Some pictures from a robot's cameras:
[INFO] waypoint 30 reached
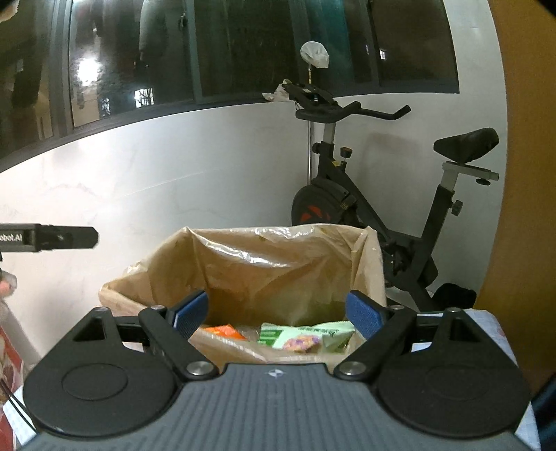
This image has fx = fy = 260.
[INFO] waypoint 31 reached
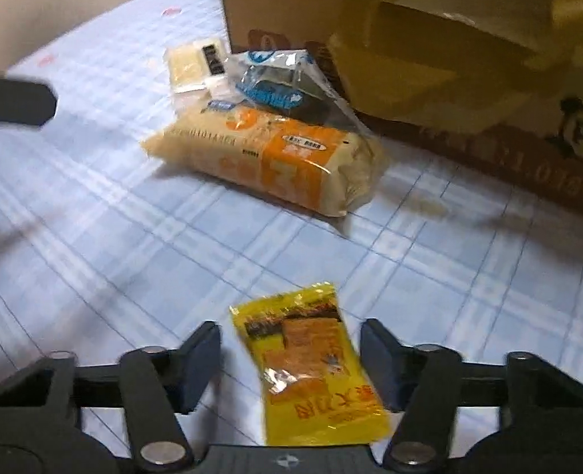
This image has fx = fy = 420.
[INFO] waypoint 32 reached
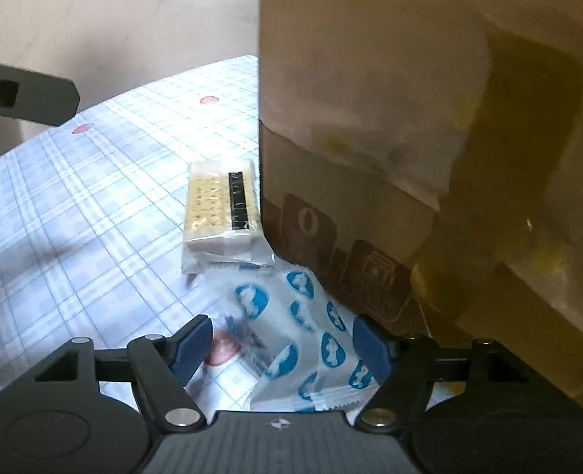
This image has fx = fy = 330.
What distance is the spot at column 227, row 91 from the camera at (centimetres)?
40.1 cm.
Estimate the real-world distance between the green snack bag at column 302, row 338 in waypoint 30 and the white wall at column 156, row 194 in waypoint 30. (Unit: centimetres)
101.7 cm.
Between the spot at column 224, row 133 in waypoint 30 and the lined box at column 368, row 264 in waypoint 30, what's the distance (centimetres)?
114.5 cm.
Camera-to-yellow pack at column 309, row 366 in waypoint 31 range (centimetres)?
13.8 cm.
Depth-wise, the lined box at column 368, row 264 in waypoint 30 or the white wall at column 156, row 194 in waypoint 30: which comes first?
The lined box.
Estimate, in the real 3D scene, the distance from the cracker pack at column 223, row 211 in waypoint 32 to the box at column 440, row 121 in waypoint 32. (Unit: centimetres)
14.7 cm.
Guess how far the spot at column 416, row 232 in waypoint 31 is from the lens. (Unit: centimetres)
20.4 cm.
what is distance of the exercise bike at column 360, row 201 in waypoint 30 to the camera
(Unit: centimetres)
107.6 cm.
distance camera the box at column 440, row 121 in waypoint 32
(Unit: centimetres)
9.3 cm.
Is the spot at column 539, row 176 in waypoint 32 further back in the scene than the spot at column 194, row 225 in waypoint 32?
No.
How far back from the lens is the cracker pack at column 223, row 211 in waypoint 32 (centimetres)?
20.8 cm.
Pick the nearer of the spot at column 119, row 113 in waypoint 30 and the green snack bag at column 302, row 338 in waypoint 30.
The green snack bag at column 302, row 338 in waypoint 30.
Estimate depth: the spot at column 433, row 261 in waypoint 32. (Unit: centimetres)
11.4 cm.
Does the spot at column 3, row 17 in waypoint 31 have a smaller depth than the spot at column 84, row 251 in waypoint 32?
No.
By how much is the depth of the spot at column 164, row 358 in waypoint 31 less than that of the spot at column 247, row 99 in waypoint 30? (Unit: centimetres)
122.9 cm.
